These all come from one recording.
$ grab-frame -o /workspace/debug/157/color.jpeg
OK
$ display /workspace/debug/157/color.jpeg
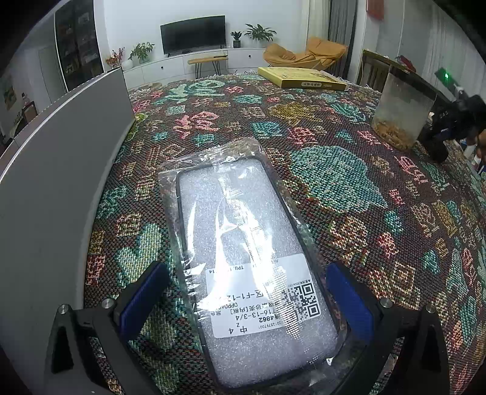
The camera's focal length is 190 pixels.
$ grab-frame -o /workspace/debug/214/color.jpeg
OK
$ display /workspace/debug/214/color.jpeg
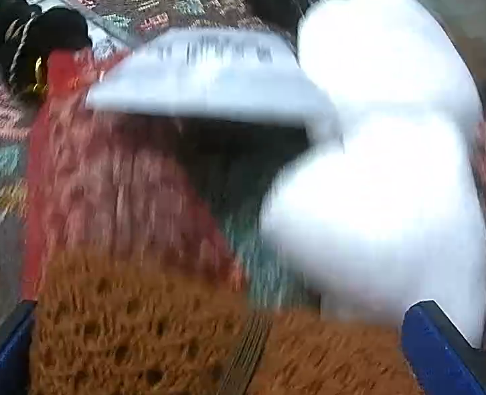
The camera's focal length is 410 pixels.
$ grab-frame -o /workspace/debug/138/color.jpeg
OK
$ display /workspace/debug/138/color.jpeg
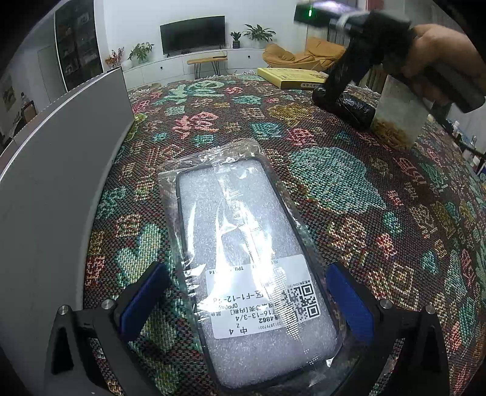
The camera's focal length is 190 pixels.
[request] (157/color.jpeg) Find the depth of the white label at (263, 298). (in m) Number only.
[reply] 0.099
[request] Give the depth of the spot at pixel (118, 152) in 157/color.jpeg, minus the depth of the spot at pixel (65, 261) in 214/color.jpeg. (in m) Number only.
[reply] 0.094
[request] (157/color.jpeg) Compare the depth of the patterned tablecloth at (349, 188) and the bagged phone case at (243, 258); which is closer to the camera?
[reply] bagged phone case
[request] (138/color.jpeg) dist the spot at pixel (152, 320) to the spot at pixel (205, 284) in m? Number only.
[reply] 0.041
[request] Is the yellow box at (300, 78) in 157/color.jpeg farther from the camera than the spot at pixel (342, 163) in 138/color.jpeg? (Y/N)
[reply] Y.
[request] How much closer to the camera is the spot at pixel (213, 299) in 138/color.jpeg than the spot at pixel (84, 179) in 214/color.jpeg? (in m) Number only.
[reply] 0.039
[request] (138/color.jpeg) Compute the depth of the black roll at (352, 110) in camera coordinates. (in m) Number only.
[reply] 0.210
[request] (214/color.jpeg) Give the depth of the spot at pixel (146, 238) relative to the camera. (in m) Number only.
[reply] 0.136
